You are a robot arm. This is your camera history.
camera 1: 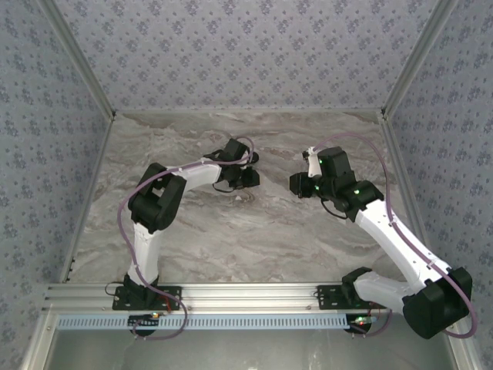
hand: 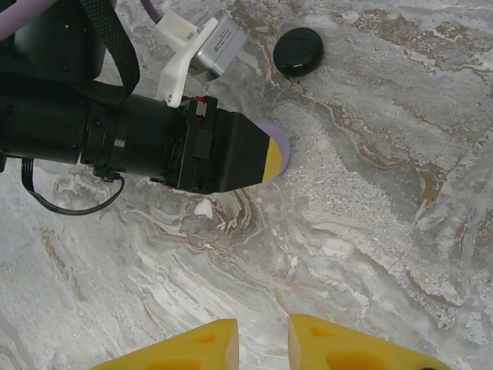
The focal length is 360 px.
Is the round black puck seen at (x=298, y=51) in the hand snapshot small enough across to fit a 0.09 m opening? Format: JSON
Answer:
{"answer": true}
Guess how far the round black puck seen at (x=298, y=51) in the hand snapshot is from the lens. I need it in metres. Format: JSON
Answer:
{"answer_m": 0.336}
